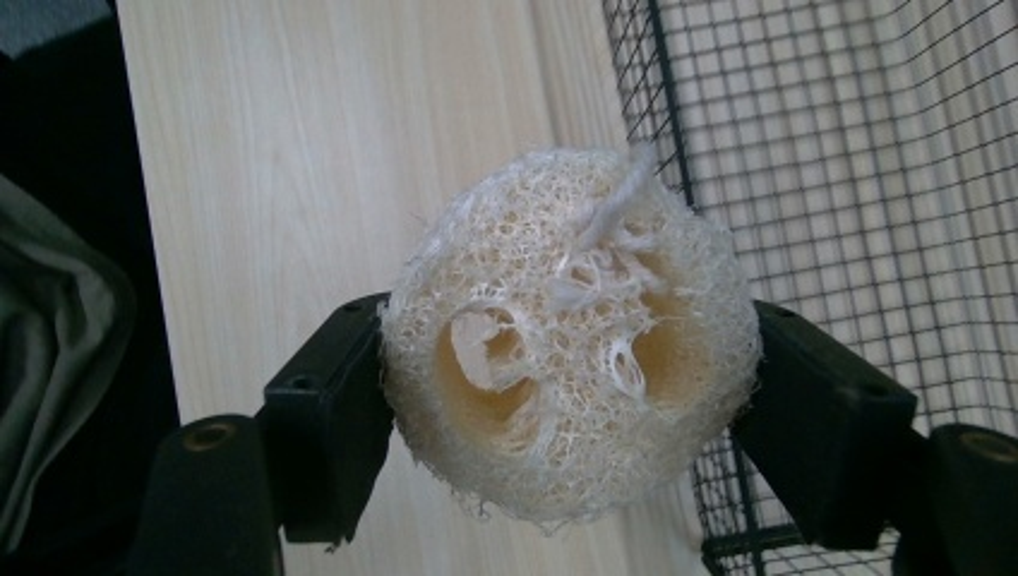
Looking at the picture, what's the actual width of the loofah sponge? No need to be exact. About 2 in across.
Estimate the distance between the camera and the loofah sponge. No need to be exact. Around 3 in.
